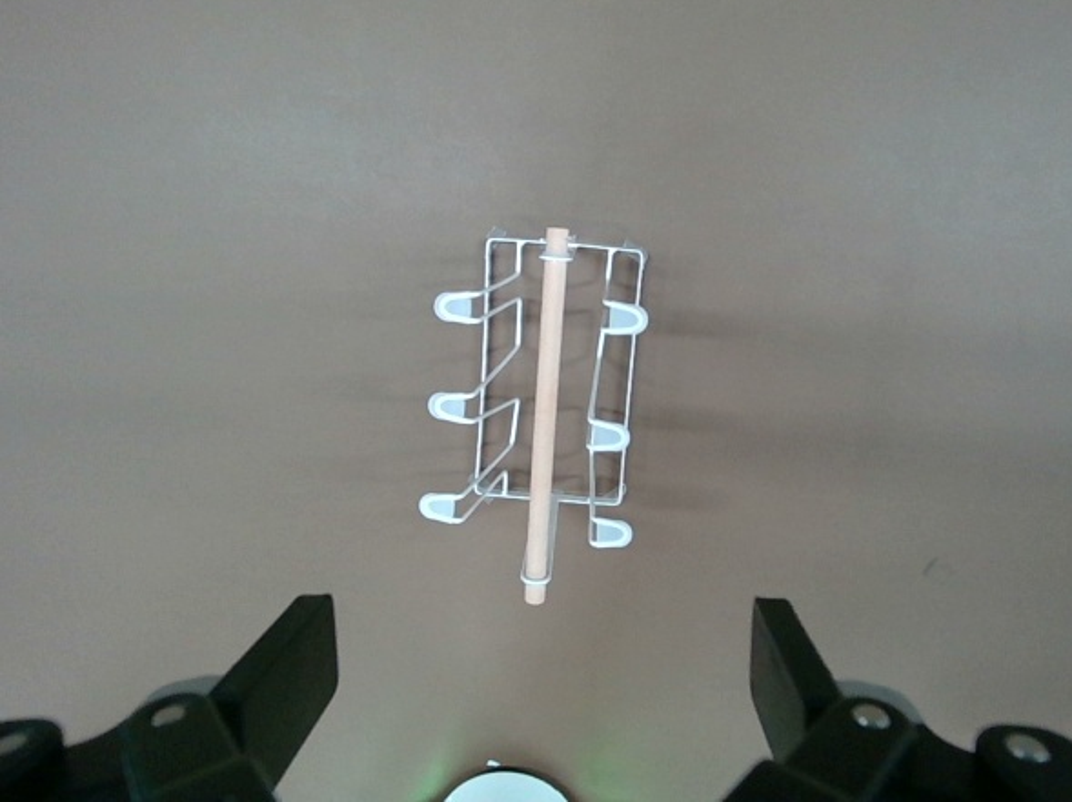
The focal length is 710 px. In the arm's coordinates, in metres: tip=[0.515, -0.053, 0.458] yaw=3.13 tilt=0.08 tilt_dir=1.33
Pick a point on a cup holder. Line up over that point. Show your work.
Cup holder: pixel (539, 402)
Spot straight below the gripper: (585, 359)
Error right in the picture ≈ -0.025 m
Error up in the picture ≈ -0.002 m
Picture right, in the arm's axes = (cos(yaw), sin(yaw)) = (cos(3.13), sin(3.13)) = (-1.000, 0.012)
Picture up, in the arm's axes = (-sin(yaw), cos(yaw)) = (-0.012, -1.000)
Move = error right × picture right + error up × picture up = -0.025 × (-1.000, 0.012) + (-0.002) × (-0.012, -1.000) = (0.025, 0.002) m
New position = tip + move = (0.515, -0.053) + (0.025, 0.002) = (0.540, -0.051) m
Length of the move = √(0.025² + 0.002²) = 0.025 m
Lined up before the move (within 0.02 m)? 0.025 ≥ 0.02, so no
